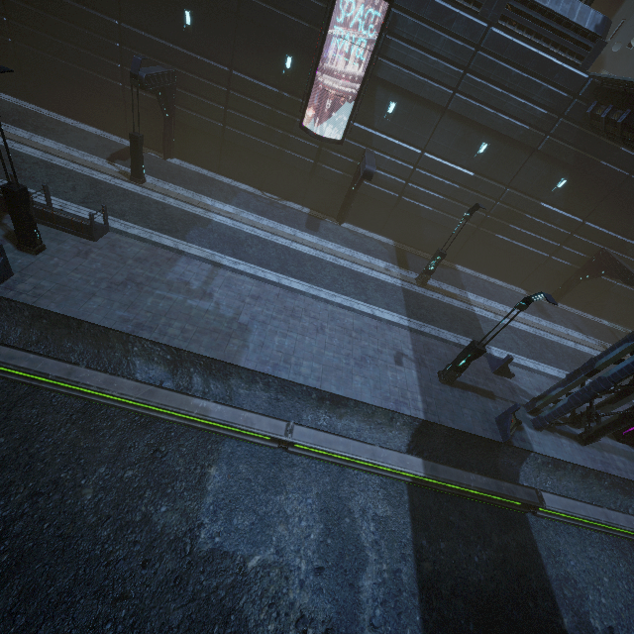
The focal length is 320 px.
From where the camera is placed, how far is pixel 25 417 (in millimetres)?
9023

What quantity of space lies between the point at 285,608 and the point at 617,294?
99.8 ft

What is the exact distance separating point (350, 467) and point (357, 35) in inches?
810

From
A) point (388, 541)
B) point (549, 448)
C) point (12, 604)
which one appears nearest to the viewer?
point (12, 604)

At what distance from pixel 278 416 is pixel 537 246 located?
21990 mm

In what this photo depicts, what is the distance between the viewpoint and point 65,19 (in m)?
17.0

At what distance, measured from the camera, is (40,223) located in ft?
42.3

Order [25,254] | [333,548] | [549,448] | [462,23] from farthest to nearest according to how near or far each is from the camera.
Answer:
[462,23] > [549,448] > [25,254] > [333,548]

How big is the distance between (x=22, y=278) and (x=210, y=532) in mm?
10416

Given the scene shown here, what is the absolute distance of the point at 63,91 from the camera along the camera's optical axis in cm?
1923

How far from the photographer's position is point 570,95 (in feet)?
55.4

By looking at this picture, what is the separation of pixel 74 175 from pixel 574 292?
3399 cm

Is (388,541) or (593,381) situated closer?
(388,541)

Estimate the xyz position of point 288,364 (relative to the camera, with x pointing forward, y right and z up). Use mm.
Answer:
(12094, -1077, -1795)

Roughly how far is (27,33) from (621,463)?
37209 millimetres

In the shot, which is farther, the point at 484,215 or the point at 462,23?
the point at 484,215

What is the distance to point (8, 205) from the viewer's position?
10.5 m

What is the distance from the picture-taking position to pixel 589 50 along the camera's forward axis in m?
16.0

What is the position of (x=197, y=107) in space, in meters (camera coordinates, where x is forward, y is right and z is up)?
(18.91, -7.12, 12.50)

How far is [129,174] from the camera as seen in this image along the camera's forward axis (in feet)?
58.4

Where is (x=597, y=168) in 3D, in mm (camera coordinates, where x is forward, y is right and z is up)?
(18938, 16777, 8847)

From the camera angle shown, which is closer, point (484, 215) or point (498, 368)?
point (498, 368)

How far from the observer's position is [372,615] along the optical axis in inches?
334
